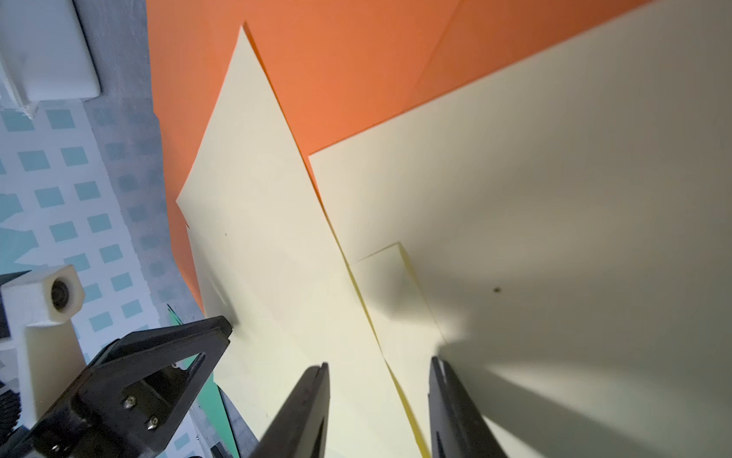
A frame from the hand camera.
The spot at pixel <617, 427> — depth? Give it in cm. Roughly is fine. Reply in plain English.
The camera is separated from the spot at pixel <617, 427> by 6 centimetres.
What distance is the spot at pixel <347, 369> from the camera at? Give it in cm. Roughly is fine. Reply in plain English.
The estimated depth of the spot at pixel <347, 369> from the camera is 14 centimetres.
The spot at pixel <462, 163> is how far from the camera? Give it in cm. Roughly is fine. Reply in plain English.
The spot at pixel <462, 163> lies at roughly 7 centimetres from the camera.
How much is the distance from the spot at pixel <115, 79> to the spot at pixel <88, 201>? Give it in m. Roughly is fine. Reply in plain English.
From the spot at pixel <115, 79> to the spot at pixel <88, 201> it is 0.40 metres.
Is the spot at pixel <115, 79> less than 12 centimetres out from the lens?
no
